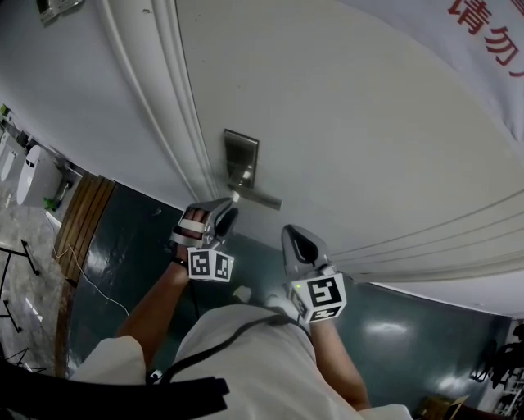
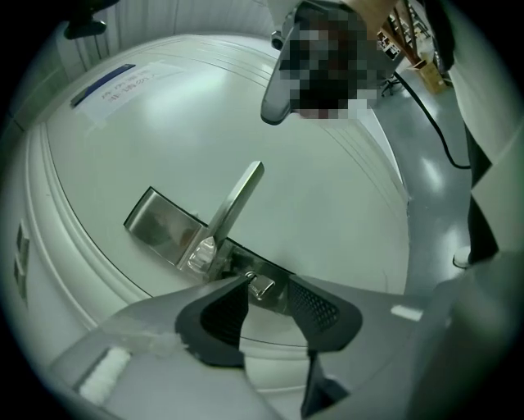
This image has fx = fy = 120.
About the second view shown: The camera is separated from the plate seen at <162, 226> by 137 mm.
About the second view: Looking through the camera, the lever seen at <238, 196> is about 127 mm away.
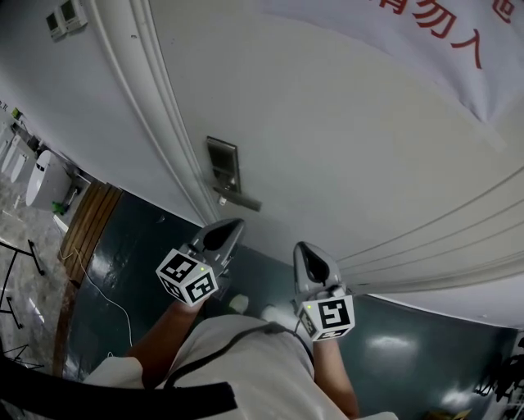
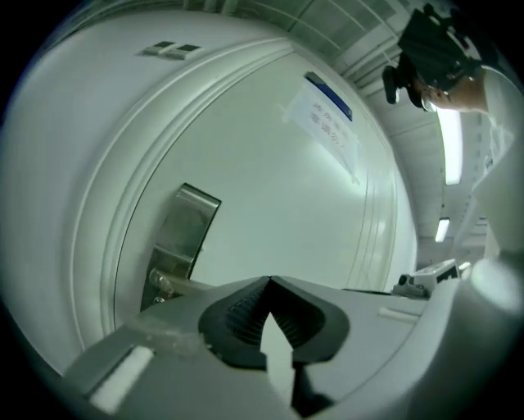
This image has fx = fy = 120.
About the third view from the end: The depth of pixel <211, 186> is 178 mm.
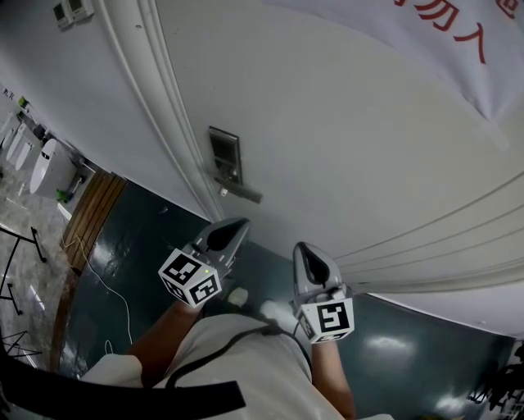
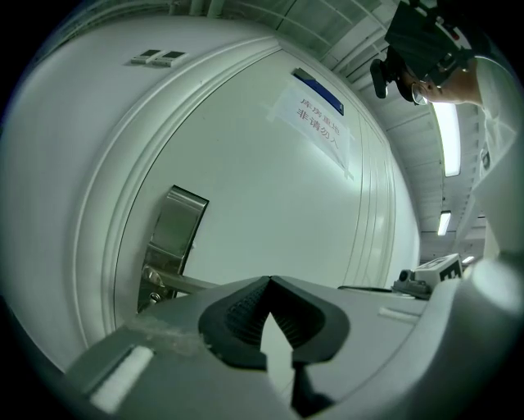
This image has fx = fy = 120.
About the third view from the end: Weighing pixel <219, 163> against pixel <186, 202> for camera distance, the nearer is pixel <186, 202>.
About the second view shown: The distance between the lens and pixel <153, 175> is 149 mm.
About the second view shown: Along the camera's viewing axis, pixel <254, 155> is 214 mm out.
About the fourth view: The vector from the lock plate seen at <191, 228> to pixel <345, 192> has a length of 411 mm.
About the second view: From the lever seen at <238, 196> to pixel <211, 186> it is 76 mm.
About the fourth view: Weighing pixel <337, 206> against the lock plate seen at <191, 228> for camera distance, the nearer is the lock plate seen at <191, 228>.
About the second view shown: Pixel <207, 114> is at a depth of 200 mm.
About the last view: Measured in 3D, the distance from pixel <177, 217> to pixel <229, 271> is 135 mm.
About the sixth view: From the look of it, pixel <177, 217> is 184 mm from the camera.
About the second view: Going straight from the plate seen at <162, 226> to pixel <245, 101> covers 314 mm.
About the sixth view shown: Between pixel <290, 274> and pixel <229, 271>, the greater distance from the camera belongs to pixel <290, 274>.
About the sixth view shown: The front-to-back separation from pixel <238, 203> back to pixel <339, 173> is 121 mm.
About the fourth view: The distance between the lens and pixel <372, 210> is 416 mm.
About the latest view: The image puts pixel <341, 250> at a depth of 329 mm.
